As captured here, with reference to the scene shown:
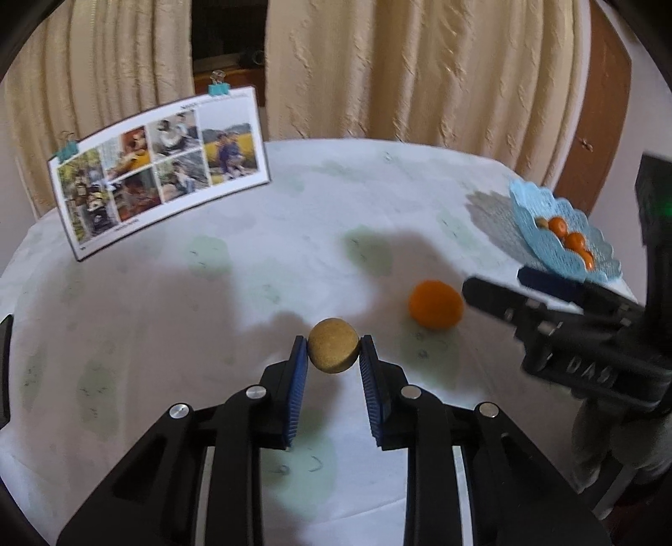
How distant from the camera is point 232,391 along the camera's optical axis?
0.143 metres

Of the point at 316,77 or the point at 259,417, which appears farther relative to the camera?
the point at 316,77

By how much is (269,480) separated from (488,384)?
159mm

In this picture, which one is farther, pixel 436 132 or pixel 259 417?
pixel 436 132

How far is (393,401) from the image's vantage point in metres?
0.075

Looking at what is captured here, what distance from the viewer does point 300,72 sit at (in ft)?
1.564

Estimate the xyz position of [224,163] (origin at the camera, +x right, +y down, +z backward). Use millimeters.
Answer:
(-140, -146, -286)

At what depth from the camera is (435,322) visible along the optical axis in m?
0.172

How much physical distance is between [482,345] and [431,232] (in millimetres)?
143

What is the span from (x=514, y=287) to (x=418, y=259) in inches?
4.37

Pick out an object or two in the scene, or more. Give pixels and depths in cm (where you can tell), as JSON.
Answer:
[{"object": "photo calendar", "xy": [159, 167], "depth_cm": 23.9}, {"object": "small tan round fruit", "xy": [333, 350], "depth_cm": 11.0}, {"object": "wooden door", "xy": [596, 117]}, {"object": "orange", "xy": [436, 304], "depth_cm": 17.1}, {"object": "round table", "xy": [293, 234], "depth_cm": 25.4}]

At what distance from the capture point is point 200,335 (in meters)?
0.168

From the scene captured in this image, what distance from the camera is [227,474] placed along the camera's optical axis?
4.3 centimetres

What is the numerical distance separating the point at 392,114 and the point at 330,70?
0.199 m

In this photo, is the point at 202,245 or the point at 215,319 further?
the point at 202,245

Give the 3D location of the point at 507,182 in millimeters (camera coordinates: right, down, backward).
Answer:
(375, -203, -435)

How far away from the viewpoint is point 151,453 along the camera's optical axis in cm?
4.4

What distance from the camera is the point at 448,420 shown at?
0.066 meters
